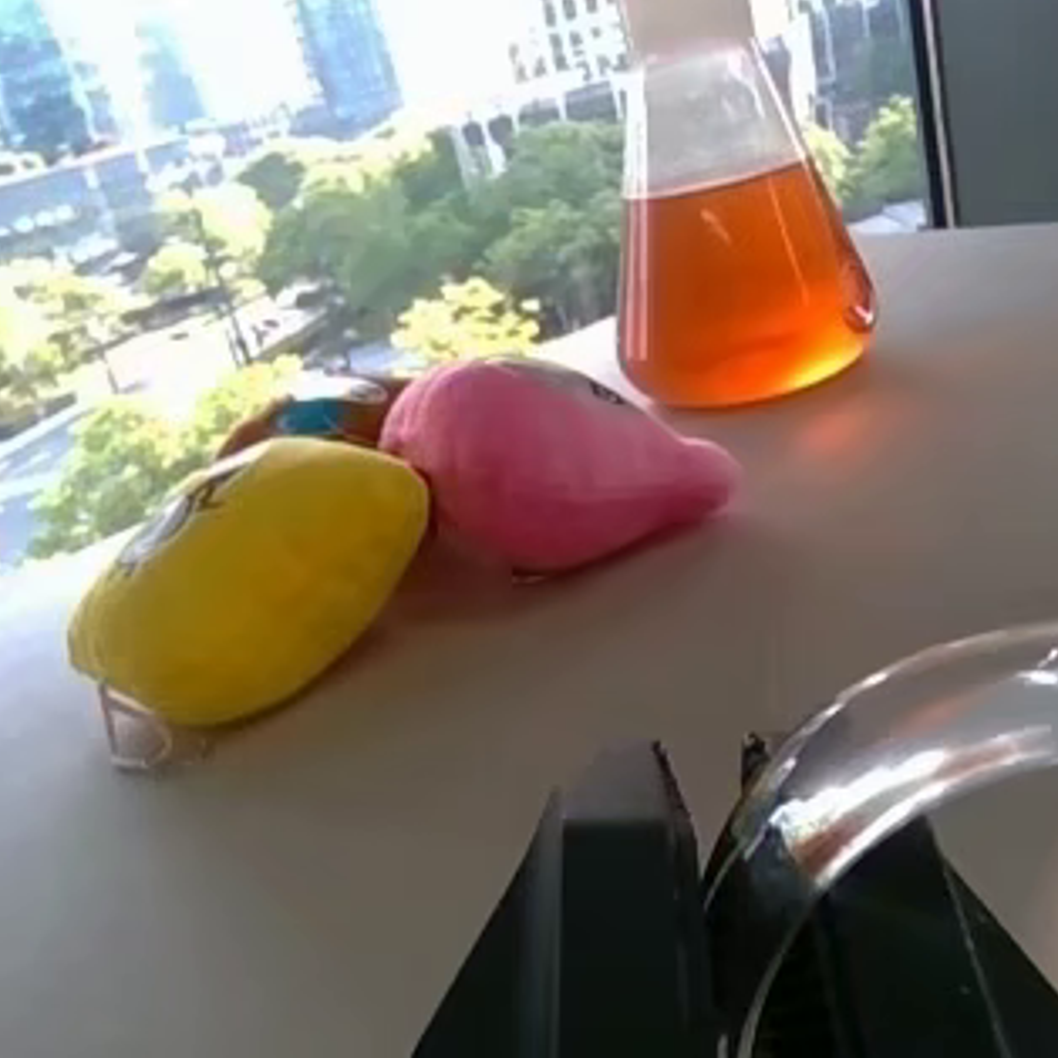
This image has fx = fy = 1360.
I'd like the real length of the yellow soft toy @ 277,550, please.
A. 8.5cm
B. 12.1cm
A
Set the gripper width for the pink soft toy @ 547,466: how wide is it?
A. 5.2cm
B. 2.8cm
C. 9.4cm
A
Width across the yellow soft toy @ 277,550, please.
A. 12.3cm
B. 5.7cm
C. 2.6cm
B
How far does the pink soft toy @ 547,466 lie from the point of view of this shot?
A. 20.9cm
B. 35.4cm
B
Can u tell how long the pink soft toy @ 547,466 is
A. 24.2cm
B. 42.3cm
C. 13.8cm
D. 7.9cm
D
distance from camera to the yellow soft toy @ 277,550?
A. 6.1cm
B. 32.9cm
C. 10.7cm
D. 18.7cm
B
